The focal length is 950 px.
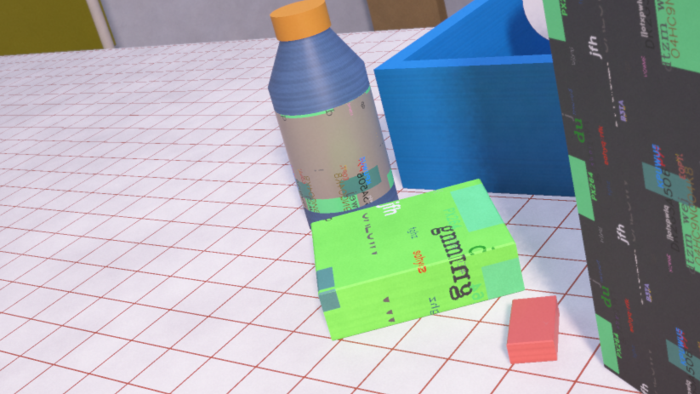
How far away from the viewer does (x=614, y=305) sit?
33.6 centimetres

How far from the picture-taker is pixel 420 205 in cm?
47.3

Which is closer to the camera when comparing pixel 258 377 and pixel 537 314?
pixel 537 314

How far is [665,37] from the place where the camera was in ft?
0.839

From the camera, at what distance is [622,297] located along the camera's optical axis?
0.329 m

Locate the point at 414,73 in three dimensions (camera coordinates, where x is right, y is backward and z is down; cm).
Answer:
(3.5, -51.7, -6.7)

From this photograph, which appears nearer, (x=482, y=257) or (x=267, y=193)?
(x=482, y=257)

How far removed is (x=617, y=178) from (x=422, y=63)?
231 millimetres

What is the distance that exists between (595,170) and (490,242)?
0.370 feet

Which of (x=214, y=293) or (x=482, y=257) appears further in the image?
(x=214, y=293)

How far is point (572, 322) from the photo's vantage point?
395mm

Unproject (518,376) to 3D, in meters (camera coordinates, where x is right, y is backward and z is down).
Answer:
(0.066, -0.371, 0.070)

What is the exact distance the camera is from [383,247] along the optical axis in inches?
17.41

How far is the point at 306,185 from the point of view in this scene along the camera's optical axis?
1.699 ft

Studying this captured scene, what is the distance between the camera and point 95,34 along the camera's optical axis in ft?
7.776

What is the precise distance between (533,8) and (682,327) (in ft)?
0.992

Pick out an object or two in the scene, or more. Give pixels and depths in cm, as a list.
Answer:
- bottle [327, 116]: 49.4 cm
- box [412, 259]: 42.5 cm
- block [533, 330]: 37.9 cm

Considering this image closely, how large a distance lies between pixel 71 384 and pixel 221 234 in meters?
0.144
